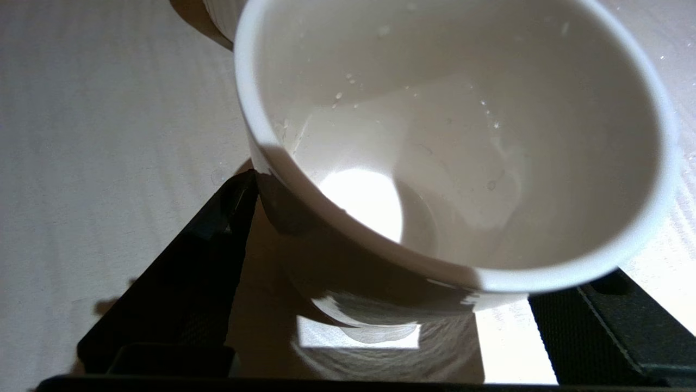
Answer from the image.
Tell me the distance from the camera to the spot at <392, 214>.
roughly 6.5 inches
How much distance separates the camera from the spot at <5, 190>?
roughly 5.8 inches
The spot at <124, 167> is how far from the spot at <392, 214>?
roughly 4.9 inches
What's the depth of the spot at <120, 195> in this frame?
roughly 6.0 inches
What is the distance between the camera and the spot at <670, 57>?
roughly 9.5 inches
